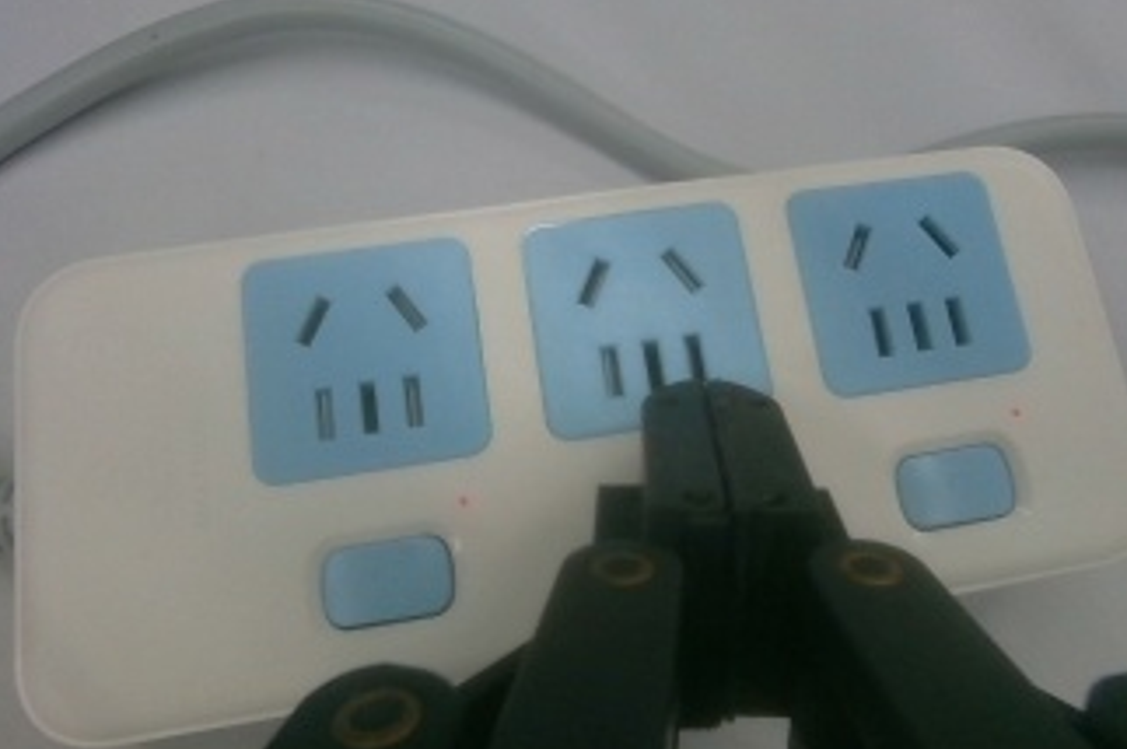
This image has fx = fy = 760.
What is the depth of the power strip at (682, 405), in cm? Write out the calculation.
Actual span ≈ 16.2 cm
Edge pixels: (20, 516), (1108, 335)
Apparent span = √((1108 - 20)² + (516 - 335)²) = 1103 px
Depth = focal length · actual span / apparent span = 760 · 16.2 / 1103 = 11.2 cm
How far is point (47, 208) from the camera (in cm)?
14.2
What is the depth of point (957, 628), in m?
0.063
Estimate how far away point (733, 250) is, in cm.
11.7
